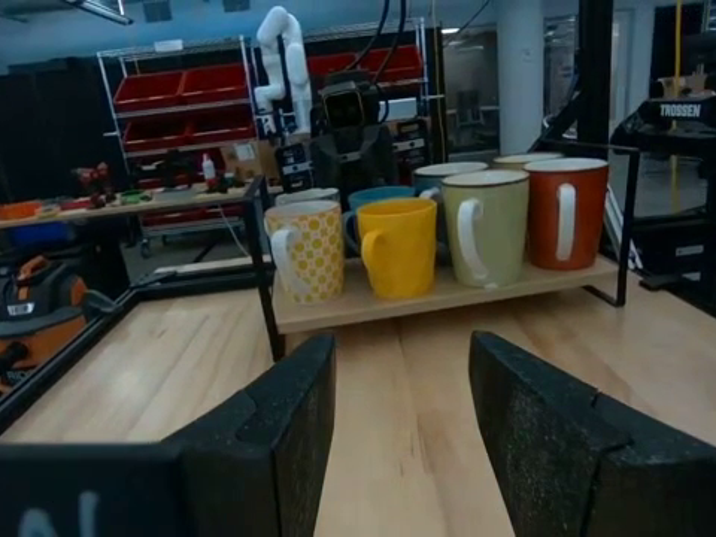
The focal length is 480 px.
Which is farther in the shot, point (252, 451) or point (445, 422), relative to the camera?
point (445, 422)

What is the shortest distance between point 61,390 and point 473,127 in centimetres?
438.2

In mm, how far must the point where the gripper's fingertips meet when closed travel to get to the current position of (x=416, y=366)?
383

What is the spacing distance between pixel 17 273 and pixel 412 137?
2.88 meters

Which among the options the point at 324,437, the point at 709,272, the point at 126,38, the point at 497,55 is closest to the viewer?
the point at 324,437

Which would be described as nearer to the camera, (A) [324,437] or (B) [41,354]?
(A) [324,437]

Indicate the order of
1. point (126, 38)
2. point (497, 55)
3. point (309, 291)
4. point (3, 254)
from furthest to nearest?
point (126, 38)
point (497, 55)
point (3, 254)
point (309, 291)

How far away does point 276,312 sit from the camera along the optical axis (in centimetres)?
53.9

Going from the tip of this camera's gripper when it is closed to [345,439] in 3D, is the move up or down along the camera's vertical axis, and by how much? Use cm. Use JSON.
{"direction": "down", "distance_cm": 11.7}

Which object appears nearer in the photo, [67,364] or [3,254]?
[67,364]

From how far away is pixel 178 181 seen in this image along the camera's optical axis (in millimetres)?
4090

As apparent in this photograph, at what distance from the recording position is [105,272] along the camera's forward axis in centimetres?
360.9

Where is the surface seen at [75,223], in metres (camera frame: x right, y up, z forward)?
(-2.106, 0.339, 3.621)

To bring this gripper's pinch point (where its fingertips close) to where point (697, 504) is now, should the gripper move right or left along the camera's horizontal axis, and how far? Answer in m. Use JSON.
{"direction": "right", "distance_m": 0.020}

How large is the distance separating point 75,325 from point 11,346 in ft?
0.93

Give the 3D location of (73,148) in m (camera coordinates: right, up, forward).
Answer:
(-2.739, 1.158, 4.686)

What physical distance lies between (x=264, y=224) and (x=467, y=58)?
432.2cm

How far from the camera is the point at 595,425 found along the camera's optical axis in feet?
0.21

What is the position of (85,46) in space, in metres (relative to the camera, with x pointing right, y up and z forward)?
(-2.673, 2.176, 4.773)

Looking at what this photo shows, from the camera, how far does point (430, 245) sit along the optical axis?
537mm

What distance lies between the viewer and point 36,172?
4.69 m

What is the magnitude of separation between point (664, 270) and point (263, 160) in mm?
3186

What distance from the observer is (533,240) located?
583 mm

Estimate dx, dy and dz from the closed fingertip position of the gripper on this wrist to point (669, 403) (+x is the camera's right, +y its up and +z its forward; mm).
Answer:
(238, -88, 270)

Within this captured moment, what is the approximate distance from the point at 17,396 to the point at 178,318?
0.23 meters

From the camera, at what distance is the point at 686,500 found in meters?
0.05

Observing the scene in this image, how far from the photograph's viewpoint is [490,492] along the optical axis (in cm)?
31.6
